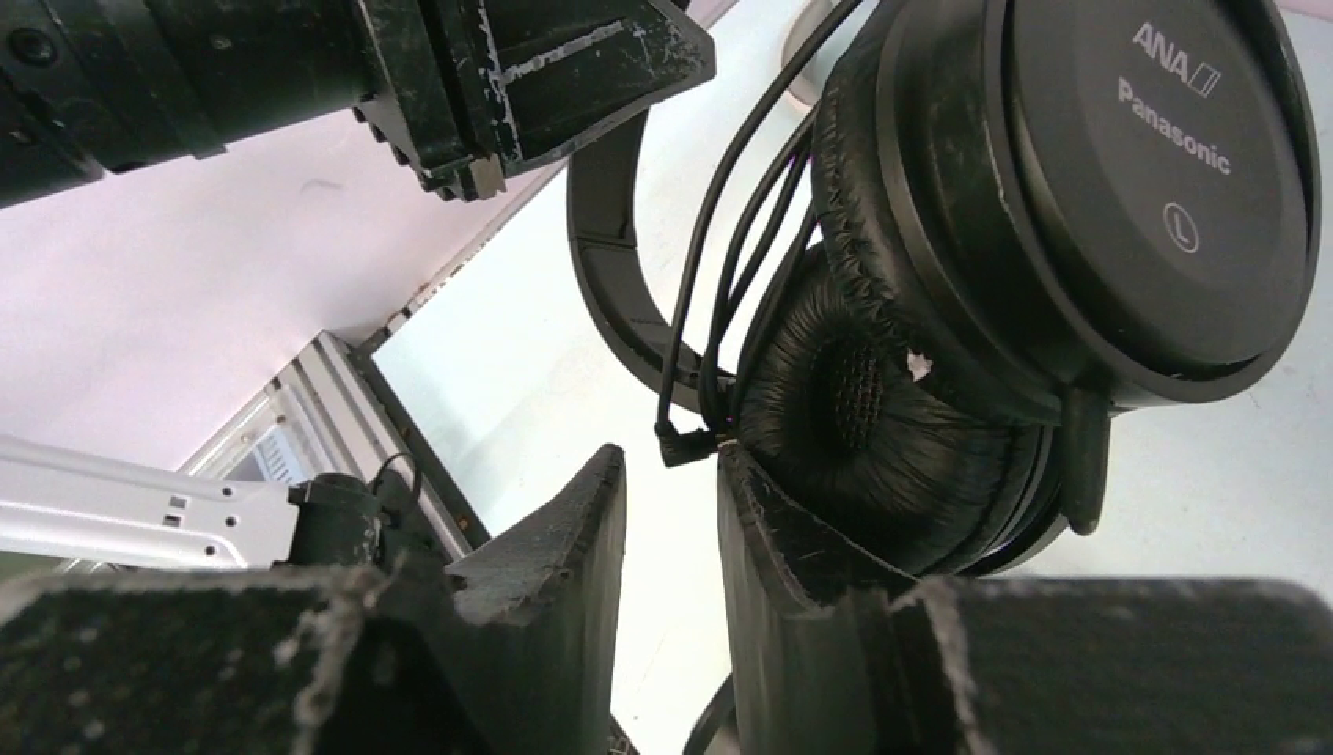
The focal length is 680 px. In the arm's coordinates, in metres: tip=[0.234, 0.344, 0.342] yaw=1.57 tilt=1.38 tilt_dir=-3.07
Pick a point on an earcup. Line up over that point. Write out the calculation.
Earcup: pixel (909, 472)
Where the gripper would land: (865, 636)
Gap right in the picture ~ 0.050 m
Gap up in the picture ~ -0.014 m (measured parallel to the ground, though from here the point appears above the landing spot)
Picture right, in the arm's axes = (cos(yaw), sin(yaw)) = (cos(1.57), sin(1.57)) = (0.001, 1.000)
Picture up, in the arm's axes = (-sin(yaw), cos(yaw)) = (-1.000, 0.001)
Move = gap right * picture right + gap up * picture up = 0.050 * (0.001, 1.000) + (-0.014) * (-1.000, 0.001) = (0.014, 0.050) m
Goal = tip + move = (0.234, 0.344) + (0.014, 0.050) = (0.248, 0.394) m
Length of the move = sqrt(0.014**2 + 0.050**2) = 0.052 m
Lined up before the move (within 0.02 m)? 0.052 >= 0.02, so no
